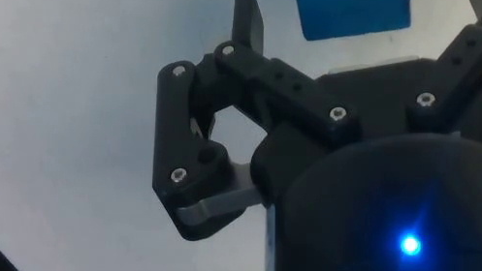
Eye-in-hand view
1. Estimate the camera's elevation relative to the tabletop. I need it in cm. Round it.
26 cm
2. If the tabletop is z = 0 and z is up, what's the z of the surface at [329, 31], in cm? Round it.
5 cm
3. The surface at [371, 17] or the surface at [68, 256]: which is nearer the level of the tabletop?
the surface at [68, 256]
